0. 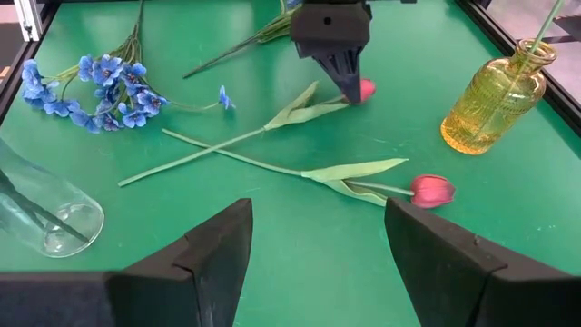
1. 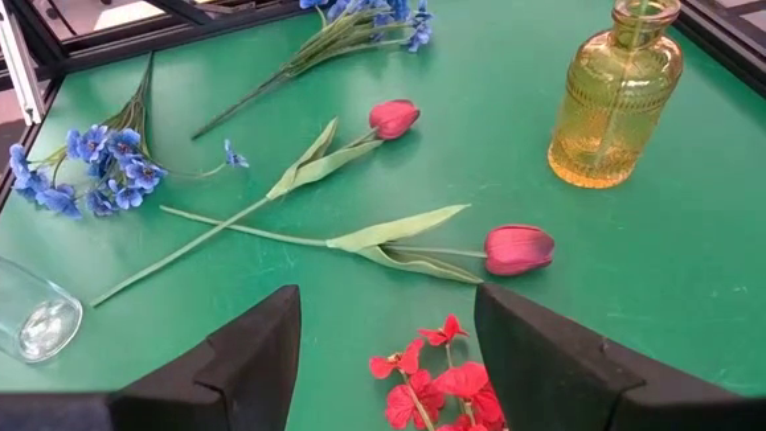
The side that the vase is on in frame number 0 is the left.
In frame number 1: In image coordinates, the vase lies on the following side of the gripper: right.
